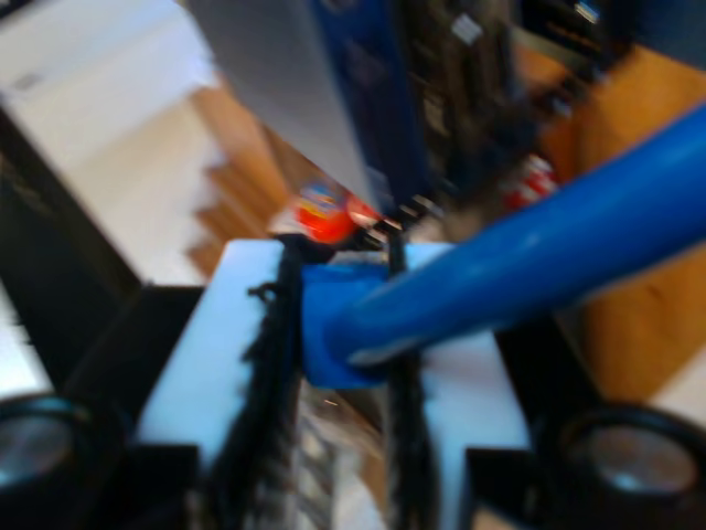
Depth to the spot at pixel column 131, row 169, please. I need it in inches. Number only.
108.1

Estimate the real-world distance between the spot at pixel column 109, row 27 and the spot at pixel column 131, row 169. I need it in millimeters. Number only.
556

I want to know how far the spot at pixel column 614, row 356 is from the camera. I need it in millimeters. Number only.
2498

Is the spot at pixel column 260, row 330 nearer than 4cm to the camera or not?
No

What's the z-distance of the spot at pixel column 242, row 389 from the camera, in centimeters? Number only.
7.3

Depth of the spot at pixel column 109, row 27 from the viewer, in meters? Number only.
2.461

